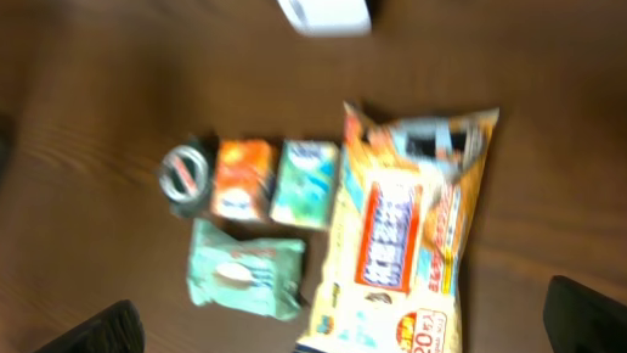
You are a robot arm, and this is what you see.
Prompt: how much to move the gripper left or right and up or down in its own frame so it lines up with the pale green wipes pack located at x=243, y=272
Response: 3.0 inches to the left and 5.6 inches down.

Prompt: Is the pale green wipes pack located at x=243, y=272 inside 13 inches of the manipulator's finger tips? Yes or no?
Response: Yes.

